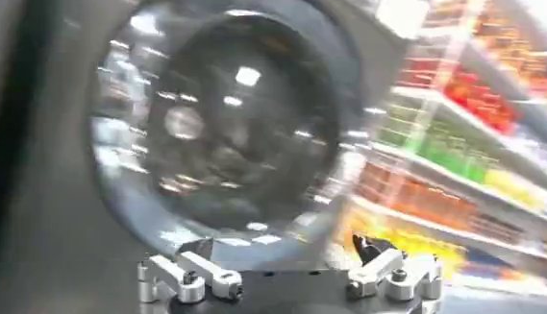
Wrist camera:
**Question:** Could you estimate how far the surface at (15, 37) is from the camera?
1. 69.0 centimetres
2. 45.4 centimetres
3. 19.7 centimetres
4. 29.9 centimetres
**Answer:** 2.

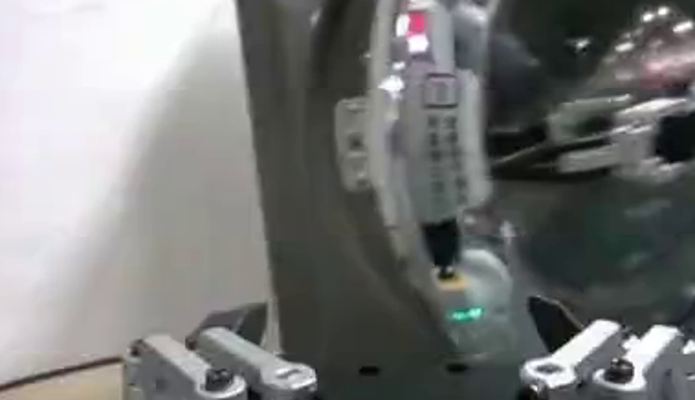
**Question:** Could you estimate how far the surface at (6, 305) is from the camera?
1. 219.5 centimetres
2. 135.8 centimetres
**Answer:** 2.

